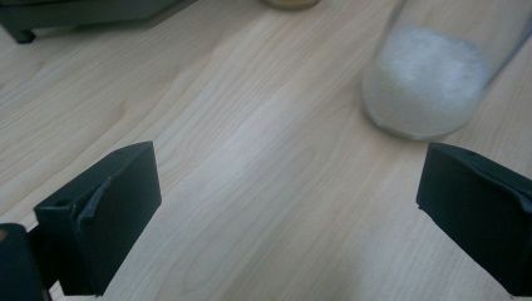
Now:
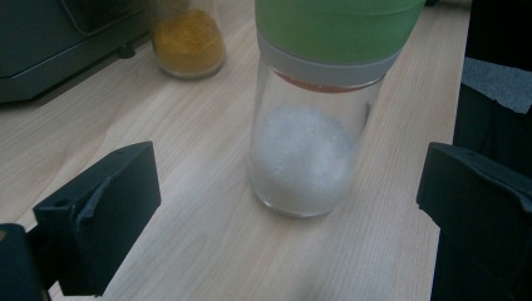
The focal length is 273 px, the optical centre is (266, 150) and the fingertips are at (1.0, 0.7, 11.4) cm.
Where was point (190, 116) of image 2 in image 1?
[291, 43]
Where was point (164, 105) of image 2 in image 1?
[265, 32]
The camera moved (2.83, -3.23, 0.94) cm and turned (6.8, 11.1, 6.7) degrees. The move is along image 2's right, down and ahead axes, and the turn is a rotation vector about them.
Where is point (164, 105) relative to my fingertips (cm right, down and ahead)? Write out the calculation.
Match in image 1: (265, 32)
Lens distortion: small
Corrected for the turn = (265, 32) rotated by (-6.8, -11.1, -6.7) degrees = (201, 70)
Disparity in x = 201 - 164 = 37 px
Pixels from centre = 201 - 266 = -65 px
Depth = (focal length × move right - pixels from centre × move ahead) / disparity = (273 × 2.83 - (-65) × 0.94) / 37 = (772.59 - (-61.1)) / 37 = 833.69 / 37 = 22.5 cm
Right of the camera = (x - centre x) × depth / focal length = (164 - 266) × 22.5 / 273 = -8.4 cm
Down from the camera = (y - centre y) × depth / focal length = (105 - 150) × 22.5 / 273 = -3.7 cm
From the fingertips = (right, down, depth) - fingertips = (-8.4, -3.7, 22.5) - (1.0, 0.7, 11.4) = (-9.4, -4.4, 11.1) cm
Would the fingertips close on that exact spot? no
